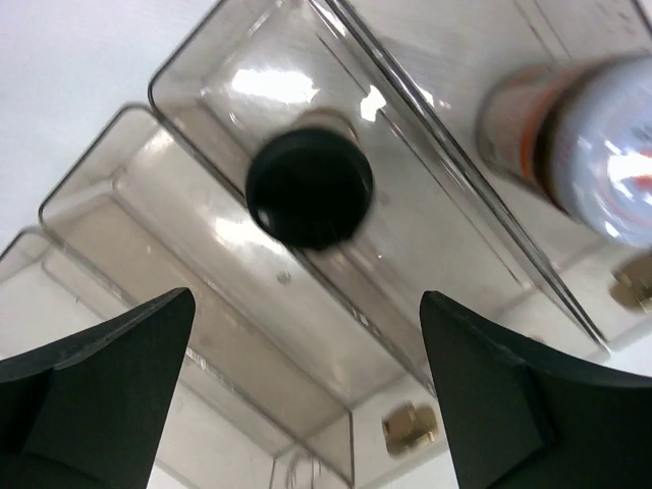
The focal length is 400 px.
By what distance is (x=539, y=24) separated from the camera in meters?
0.192

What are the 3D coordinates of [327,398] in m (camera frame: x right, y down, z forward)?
(0.004, 0.106, 0.286)

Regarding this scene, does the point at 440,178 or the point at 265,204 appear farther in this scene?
the point at 440,178

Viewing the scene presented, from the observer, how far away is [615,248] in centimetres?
22.6

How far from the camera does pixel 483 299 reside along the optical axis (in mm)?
251

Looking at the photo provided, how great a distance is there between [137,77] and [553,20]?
213mm

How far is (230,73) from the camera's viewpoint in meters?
0.205

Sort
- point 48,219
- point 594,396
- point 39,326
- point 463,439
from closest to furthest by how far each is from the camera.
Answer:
point 594,396 → point 463,439 → point 48,219 → point 39,326

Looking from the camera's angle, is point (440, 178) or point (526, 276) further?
point (526, 276)

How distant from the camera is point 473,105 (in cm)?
20.7

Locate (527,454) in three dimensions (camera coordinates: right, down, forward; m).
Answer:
(0.038, 0.038, 0.073)

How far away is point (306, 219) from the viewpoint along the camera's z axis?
12.3 cm

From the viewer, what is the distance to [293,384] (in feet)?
0.924

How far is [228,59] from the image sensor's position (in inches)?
7.96

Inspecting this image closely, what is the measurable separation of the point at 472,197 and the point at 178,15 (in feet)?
0.597

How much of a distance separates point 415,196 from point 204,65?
0.130m

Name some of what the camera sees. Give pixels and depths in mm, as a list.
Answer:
- white-lidded jar (601, 163): 122 mm

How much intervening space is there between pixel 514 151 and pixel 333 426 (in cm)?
22.0
